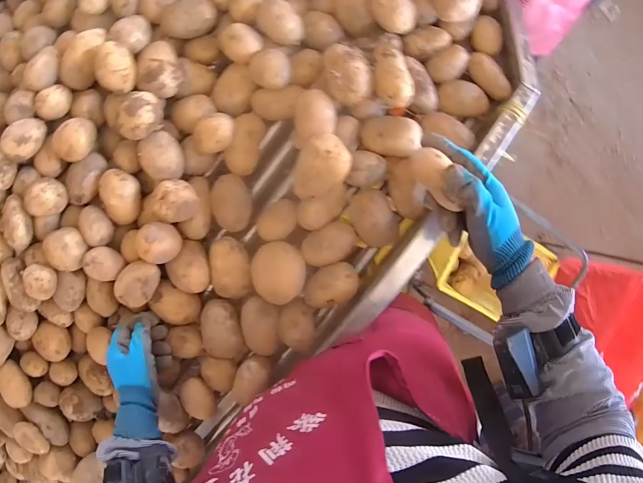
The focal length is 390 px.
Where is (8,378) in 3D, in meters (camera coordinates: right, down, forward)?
(-0.455, 0.207, 0.400)

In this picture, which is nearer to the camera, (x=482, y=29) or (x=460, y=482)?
(x=460, y=482)

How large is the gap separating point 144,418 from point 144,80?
0.422m

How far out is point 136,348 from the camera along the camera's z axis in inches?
16.72

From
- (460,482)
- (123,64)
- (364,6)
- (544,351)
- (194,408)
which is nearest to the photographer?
(460,482)

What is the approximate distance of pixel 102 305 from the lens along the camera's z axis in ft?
1.496

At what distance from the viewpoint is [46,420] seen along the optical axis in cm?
44.0

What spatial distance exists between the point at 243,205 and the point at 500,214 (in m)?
0.299

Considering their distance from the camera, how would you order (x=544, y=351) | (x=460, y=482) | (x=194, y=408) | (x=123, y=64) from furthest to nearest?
1. (x=194, y=408)
2. (x=123, y=64)
3. (x=544, y=351)
4. (x=460, y=482)

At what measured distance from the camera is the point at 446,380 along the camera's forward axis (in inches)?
15.30

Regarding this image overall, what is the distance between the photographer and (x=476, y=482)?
193 millimetres

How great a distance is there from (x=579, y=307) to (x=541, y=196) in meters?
0.617

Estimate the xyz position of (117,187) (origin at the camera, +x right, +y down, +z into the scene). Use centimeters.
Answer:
(-24.8, -6.5, 42.0)

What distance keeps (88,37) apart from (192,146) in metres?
0.218

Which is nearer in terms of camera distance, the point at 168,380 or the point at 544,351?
the point at 544,351

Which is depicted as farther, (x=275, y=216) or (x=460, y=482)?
(x=275, y=216)

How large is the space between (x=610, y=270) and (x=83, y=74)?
3.393ft

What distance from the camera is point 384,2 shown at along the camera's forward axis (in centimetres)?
41.1

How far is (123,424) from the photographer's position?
386 millimetres

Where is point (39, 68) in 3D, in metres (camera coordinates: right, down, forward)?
(-0.370, -0.227, 0.371)

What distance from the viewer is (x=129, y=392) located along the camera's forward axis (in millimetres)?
408

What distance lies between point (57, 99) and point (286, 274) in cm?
37.7

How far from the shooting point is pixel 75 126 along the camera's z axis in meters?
0.395
